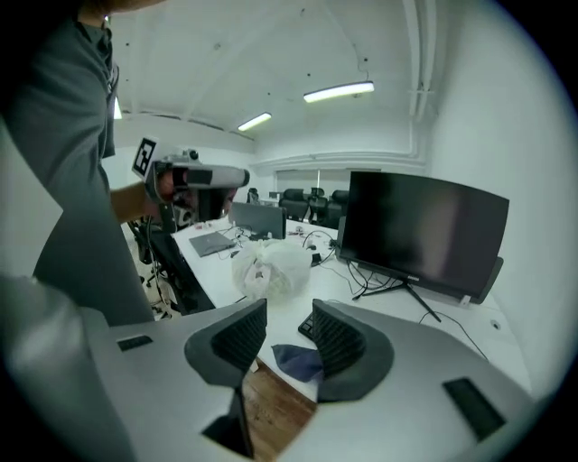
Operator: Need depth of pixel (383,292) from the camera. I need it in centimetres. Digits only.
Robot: 47.9
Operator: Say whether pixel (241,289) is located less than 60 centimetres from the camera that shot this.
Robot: Yep.
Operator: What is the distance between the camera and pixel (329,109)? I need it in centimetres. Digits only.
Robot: 260.2
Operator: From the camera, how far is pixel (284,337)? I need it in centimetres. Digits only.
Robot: 32.9
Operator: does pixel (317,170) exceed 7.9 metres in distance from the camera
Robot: Nope.
